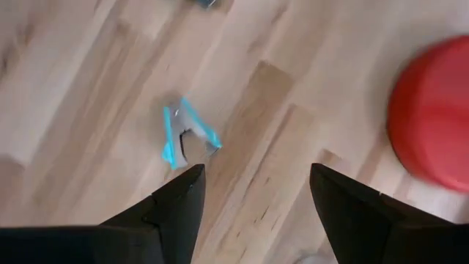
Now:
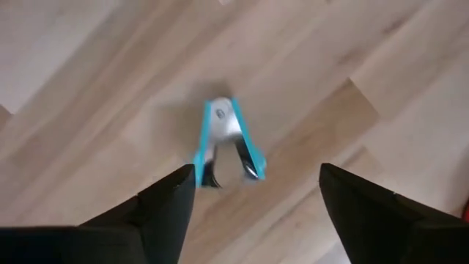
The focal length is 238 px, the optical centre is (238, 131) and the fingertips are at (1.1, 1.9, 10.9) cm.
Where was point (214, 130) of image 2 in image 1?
[173, 124]
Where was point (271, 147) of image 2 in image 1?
[222, 126]
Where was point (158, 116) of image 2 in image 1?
[133, 132]
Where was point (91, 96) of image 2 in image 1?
[81, 130]
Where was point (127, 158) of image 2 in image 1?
[119, 170]
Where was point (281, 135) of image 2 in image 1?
[226, 115]
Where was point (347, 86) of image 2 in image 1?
[261, 65]
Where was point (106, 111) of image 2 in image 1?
[95, 138]
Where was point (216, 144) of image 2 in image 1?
[178, 133]
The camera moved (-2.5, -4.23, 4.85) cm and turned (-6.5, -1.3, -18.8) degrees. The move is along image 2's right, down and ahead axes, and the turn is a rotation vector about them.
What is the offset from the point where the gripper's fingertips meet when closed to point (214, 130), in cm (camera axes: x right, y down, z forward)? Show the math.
Match in image 1: (173, 124)
Lens distortion: small
With the camera's turn undone = (173, 124) rotated by (6.5, 1.3, 18.8) degrees = (188, 77)
Shift in y = 77 − 130 = -53 px
Pixels from centre = 77 − 131 = -54 px
Depth = (focal length × move down − pixels from centre × move ahead) / shift = (238 × (-4.23) − (-54) × 4.85) / (-53) = (-1006.74 − (-261.9)) / (-53) = -744.84 / (-53) = 14.1 cm
Right of the camera = (x − centre x) × depth / focal length = (214 − 238) × 14.1 / 238 = -1.4 cm
Down from the camera = (y − centre y) × depth / focal length = (130 − 131) × 14.1 / 238 = -0.1 cm
From the fingertips = (right, down, depth) − fingertips = (-1.4, -0.1, 14.1) − (1.1, 1.9, 10.9) = (-2.5, -2.0, 3.2) cm
Between the fingers? no
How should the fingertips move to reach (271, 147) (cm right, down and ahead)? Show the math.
Match in image 1: (222, 126)
Lens distortion: small
With the camera's turn undone = (222, 126) rotated by (6.5, 1.3, 18.8) degrees = (234, 95)
Shift in y = 95 − 147 = -52 px
Pixels from centre = 95 − 131 = -36 px
Depth = (focal length × move down − pixels from centre × move ahead) / shift = (238 × (-4.23) − (-36) × 4.85) / (-52) = (-1006.74 − (-174.6)) / (-52) = -832.14 / (-52) = 16.0 cm
Right of the camera = (x − centre x) × depth / focal length = (271 − 238) × 16.0 / 238 = 2.2 cm
Down from the camera = (y − centre y) × depth / focal length = (147 − 131) × 16.0 / 238 = 1.1 cm
From the fingertips = (right, down, depth) − fingertips = (2.2, 1.1, 16.0) − (1.1, 1.9, 10.9) = (1.1, -0.8, 5.1) cm
Between the fingers? no
